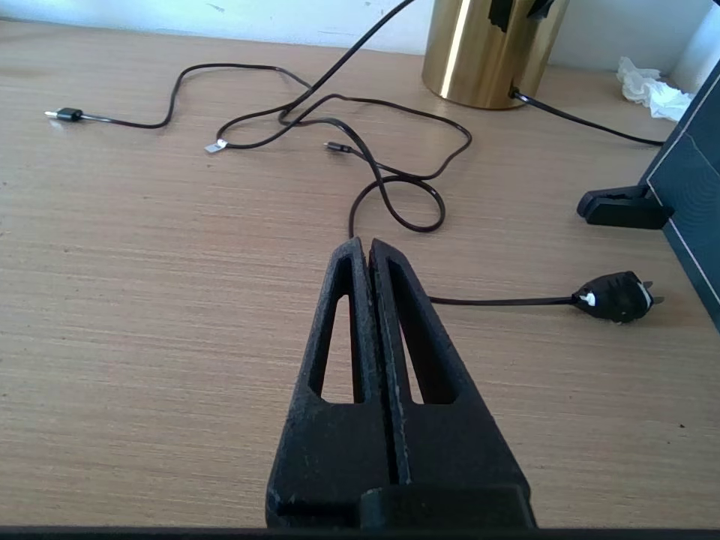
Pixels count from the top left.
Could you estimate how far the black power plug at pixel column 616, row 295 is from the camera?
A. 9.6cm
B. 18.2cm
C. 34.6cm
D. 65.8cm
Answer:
C
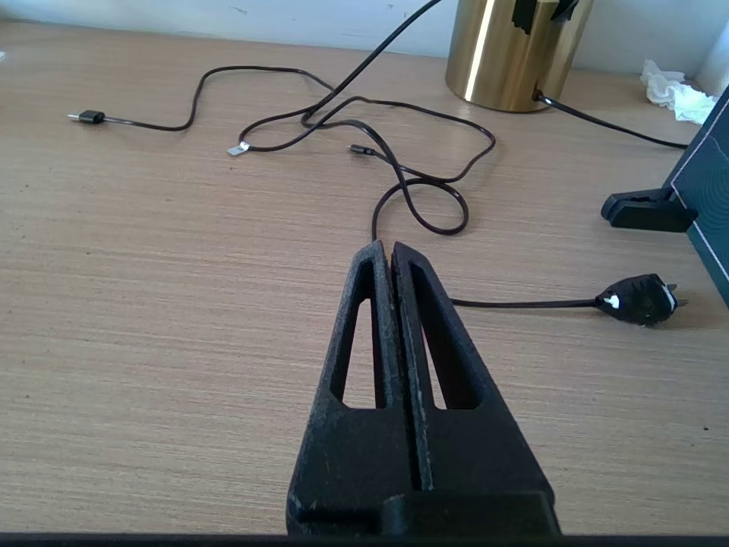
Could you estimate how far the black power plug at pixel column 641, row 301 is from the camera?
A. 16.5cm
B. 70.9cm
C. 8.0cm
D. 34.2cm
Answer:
D
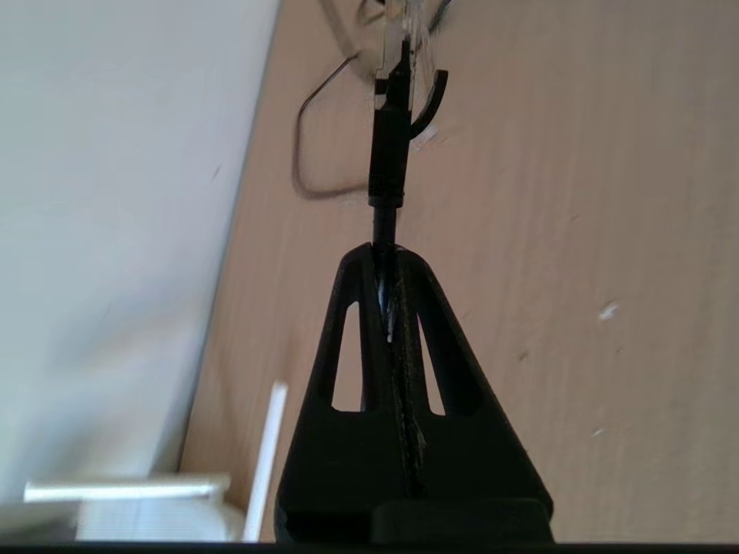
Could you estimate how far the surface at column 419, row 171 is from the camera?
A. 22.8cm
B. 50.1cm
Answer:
B
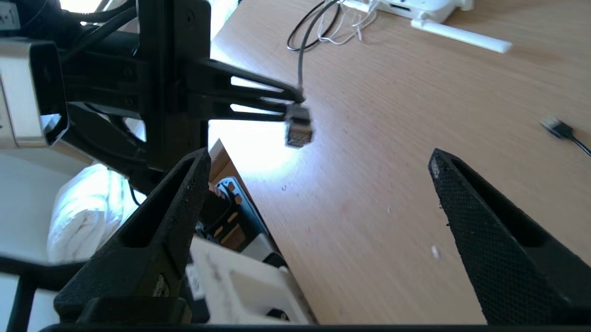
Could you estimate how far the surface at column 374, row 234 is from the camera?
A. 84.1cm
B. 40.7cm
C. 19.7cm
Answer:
B
